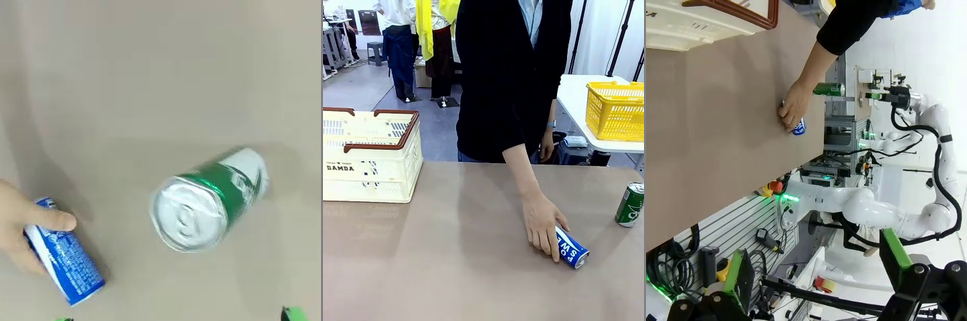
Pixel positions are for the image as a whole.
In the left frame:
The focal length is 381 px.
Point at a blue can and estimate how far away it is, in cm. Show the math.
Location: (66, 262)
Edge pixels: (45, 229), (90, 296)
Size in the image = sqrt((90 - 45)**2 + (296 - 229)**2) = 81 px
True size ~ 9.7 cm
Depth = focal length * true size / size in the image = 381 * 9.7 / 81 = 45.6 cm
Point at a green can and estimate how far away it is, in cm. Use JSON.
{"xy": [208, 199], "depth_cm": 23.3}
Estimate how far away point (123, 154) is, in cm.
41.2
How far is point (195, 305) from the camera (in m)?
0.416
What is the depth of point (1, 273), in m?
0.606
